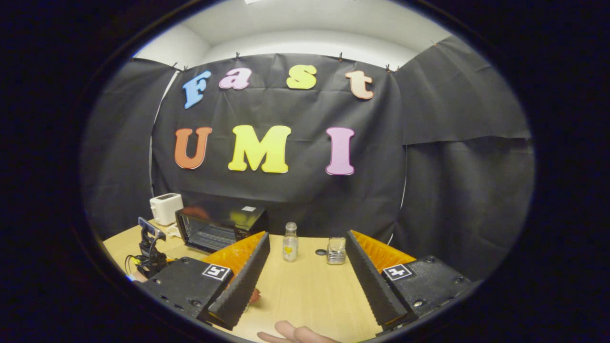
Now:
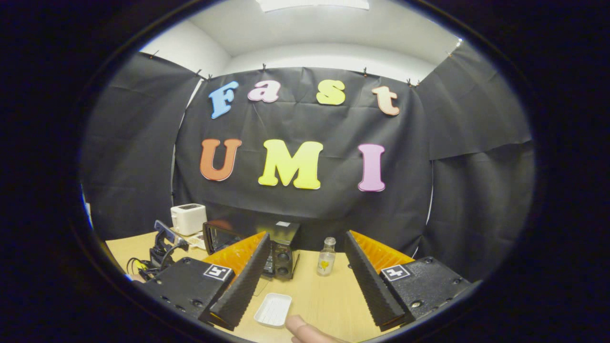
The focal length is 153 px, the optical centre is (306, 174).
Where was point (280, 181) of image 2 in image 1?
[249, 166]
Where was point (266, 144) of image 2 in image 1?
[235, 130]
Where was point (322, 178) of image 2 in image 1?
[290, 162]
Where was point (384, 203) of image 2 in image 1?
[353, 187]
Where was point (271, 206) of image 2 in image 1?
[241, 191]
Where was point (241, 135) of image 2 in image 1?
[211, 123]
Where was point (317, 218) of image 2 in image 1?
[285, 203]
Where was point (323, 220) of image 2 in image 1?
[291, 204]
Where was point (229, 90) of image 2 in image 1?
[202, 80]
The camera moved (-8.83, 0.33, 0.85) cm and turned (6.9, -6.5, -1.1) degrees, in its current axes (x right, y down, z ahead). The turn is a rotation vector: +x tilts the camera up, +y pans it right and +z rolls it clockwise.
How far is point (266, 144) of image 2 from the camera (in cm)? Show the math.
In image 1: (235, 130)
Lens distortion: too large to triangulate
Depth by eye ≈ 90.4 cm
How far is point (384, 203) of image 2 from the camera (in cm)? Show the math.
In image 1: (353, 187)
Lens distortion: too large to triangulate
Depth by eye ≈ 80.9 cm
